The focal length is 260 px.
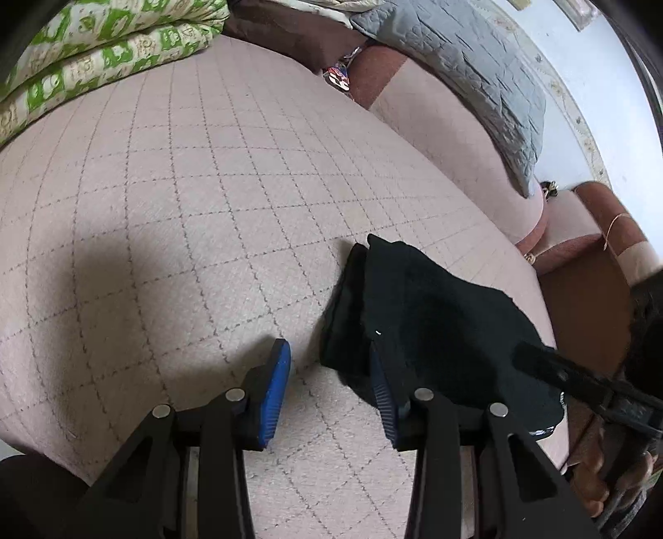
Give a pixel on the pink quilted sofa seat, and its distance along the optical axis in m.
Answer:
(206, 186), 0.149 m

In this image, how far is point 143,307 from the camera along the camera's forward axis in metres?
0.10

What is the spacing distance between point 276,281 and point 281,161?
0.401 feet

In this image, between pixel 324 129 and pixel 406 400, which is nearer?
pixel 406 400

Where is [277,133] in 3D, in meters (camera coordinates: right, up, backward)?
(-0.052, 0.148, -0.226)

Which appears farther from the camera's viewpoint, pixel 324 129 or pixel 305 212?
pixel 324 129

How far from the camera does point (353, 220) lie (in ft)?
0.73

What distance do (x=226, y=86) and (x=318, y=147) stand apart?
147 mm

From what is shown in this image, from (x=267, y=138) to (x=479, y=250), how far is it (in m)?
0.39

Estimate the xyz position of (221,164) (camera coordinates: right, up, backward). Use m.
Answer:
(-0.080, 0.085, -0.165)

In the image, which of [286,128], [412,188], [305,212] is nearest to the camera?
[305,212]

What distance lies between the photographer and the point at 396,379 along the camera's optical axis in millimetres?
84

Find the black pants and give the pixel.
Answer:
(435,324)

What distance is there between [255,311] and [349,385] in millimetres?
69

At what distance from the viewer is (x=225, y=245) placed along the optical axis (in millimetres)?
138

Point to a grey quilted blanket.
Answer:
(468,74)

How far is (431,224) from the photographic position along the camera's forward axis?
1.059 feet

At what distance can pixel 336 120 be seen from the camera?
32.9 cm

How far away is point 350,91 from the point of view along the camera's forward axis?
47.3cm

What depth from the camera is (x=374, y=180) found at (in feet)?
0.95
